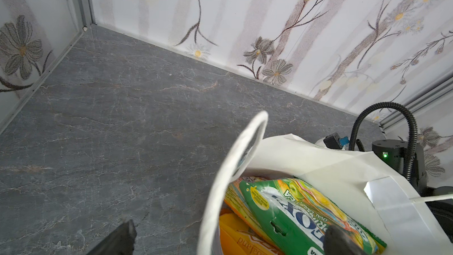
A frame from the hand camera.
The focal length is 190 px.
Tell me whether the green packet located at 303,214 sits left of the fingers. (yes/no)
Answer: no
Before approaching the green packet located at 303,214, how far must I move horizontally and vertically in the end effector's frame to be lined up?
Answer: 0.080 meters to the right, then 0.080 meters down.
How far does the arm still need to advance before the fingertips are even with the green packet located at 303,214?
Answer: 0.075 meters.
